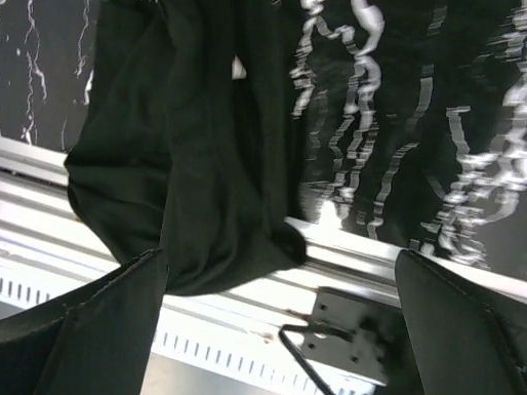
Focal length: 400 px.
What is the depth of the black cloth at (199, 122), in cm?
34.9
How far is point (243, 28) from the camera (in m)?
0.331
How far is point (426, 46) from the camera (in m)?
0.312
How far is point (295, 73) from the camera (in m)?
0.331
